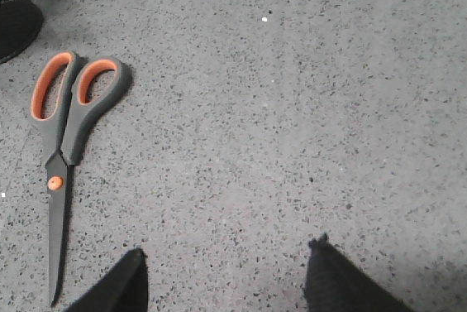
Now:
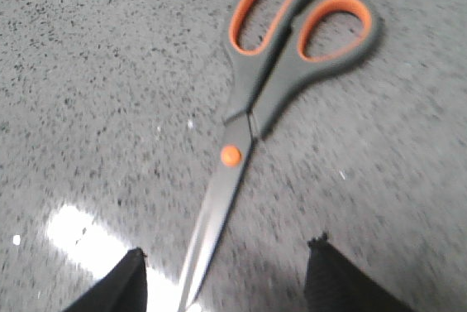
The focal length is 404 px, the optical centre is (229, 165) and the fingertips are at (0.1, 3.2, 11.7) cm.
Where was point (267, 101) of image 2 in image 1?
[69, 139]
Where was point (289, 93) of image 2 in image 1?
[82, 128]
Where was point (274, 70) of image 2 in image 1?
[67, 120]
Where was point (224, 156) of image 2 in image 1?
[50, 184]
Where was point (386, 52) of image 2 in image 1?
[139, 80]
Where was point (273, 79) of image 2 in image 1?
[68, 125]
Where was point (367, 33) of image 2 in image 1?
[116, 73]
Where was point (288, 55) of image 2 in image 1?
[74, 107]
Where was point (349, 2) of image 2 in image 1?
[102, 62]
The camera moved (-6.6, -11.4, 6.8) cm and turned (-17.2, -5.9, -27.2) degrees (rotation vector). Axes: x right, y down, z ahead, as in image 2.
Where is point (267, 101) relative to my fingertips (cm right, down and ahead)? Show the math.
In image 1: (69, 139)
Lens distortion: small
Without the rotation = (69, 139) rotated by (17.2, 5.9, 27.2) degrees = (162, -49)
Parallax in y = -49 - 101 = -150 px
Pixels from centre = -49 - 165 = -214 px
Depth = (focal length * move down - pixels from centre * move ahead) / parallax = (404 * (-11.4) - (-214) * 6.8) / (-150) = (-4605.6 - (-1455.2)) / (-150) = -3150.4 / (-150) = 21.0 cm
Right of the camera = (x - centre x) * depth / focal length = (267 - 229) * 21.0 / 404 = 2.0 cm
Down from the camera = (y - centre y) * depth / focal length = (101 - 165) * 21.0 / 404 = -3.3 cm
Offset = (right, down, depth) - fingertips = (2.0, -3.3, 21.0) - (0.1, 3.2, 11.7) = (1.9, -6.5, 9.3) cm
Between the fingers? no
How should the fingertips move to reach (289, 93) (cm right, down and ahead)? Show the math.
In image 1: (82, 128)
Lens distortion: small
Without the rotation = (82, 128) rotated by (17.2, 5.9, 27.2) degrees = (179, -54)
Parallax in y = -54 - 93 = -147 px
Pixels from centre = -54 - 165 = -219 px
Depth = (focal length * move down - pixels from centre * move ahead) / parallax = (404 * (-11.4) - (-219) * 6.8) / (-147) = (-4605.6 - (-1489.2)) / (-147) = -3116.4 / (-147) = 21.2 cm
Right of the camera = (x - centre x) * depth / focal length = (289 - 229) * 21.2 / 404 = 3.1 cm
Down from the camera = (y - centre y) * depth / focal length = (93 - 165) * 21.2 / 404 = -3.8 cm
Offset = (right, down, depth) - fingertips = (3.1, -3.8, 21.2) - (0.1, 3.2, 11.7) = (3.0, -7.0, 9.5) cm
Between the fingers? no
